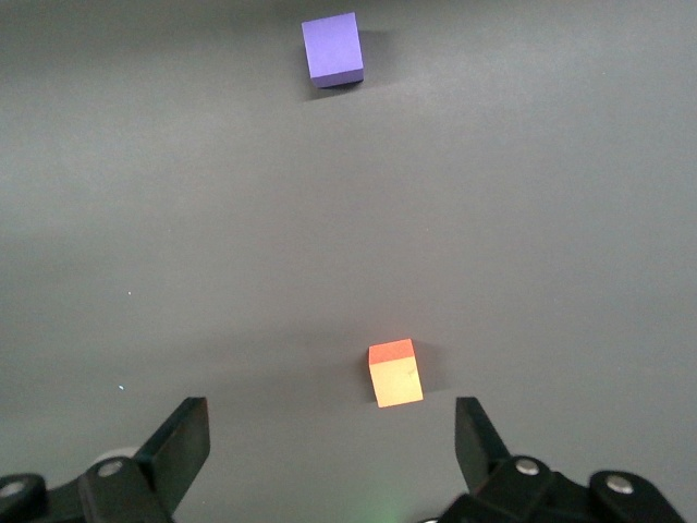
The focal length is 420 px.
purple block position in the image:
(333, 48)
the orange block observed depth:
55.2 centimetres
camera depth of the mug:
not in frame
